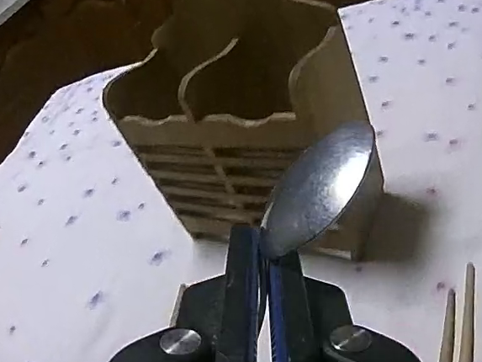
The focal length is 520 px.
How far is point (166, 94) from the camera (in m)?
0.353
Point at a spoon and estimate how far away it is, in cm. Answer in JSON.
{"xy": [330, 173], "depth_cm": 11.8}
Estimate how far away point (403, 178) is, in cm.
35.4
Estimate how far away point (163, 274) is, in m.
0.362
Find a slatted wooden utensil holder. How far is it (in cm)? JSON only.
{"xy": [246, 75], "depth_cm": 32.1}
